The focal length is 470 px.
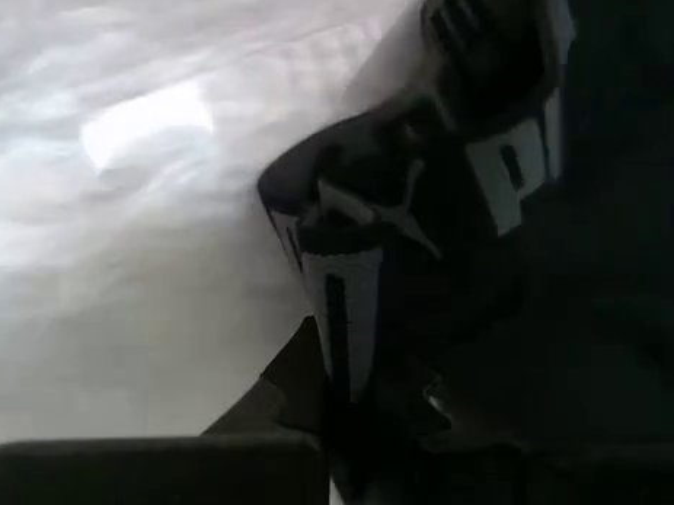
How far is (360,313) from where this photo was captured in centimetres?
7.1

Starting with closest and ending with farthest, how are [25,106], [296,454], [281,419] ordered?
[296,454] < [281,419] < [25,106]

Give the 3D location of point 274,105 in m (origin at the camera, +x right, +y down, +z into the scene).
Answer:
(-0.017, -0.038, 0.122)

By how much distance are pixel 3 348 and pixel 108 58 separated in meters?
0.073

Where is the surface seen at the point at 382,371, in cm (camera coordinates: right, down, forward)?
(0.7, 2.0, 7.8)

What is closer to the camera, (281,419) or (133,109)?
(281,419)

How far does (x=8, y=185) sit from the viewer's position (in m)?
0.100

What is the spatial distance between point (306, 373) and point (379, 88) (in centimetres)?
8.7

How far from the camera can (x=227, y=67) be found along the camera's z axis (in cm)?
11.7

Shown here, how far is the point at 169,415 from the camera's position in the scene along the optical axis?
0.119 metres

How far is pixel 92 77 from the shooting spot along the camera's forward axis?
0.106m

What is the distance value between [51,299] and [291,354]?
0.064 meters

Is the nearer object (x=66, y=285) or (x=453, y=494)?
(x=453, y=494)

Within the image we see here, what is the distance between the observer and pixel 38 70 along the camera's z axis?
0.101m

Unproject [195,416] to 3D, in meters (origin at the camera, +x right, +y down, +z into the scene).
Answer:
(-0.038, 0.044, 0.121)

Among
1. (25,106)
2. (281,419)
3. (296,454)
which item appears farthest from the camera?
(25,106)

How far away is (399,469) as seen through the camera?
64 mm

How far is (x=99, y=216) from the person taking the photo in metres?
0.108

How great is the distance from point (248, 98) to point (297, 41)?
2.0 cm

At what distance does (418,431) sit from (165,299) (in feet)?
0.257

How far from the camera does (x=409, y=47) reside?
0.135 metres

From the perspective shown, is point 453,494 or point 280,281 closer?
point 453,494

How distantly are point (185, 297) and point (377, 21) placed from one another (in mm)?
91
